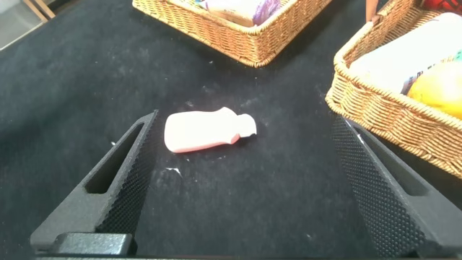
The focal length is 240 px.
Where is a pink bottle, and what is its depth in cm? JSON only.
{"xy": [199, 130], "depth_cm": 29.5}
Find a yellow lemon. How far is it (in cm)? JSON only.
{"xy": [435, 90], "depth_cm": 21.5}
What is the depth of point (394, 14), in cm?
30.3
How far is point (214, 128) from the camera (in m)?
0.293
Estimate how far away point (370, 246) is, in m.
0.219
